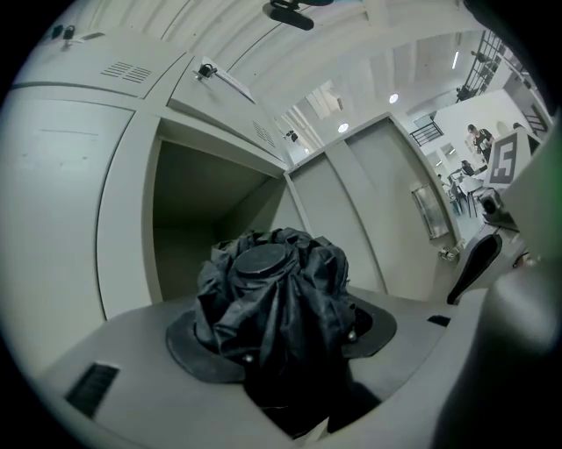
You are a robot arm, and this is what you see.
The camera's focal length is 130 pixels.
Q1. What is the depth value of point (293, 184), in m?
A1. Its depth is about 0.289 meters.

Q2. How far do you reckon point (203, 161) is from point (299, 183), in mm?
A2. 197 millimeters

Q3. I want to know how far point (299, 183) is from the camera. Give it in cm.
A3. 28.4 centimeters from the camera.

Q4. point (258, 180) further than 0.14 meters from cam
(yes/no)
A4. Yes.

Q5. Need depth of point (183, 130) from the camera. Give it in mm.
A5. The camera is 118 millimeters from point (183, 130).

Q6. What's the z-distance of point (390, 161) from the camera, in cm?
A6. 18.6 centimeters from the camera.

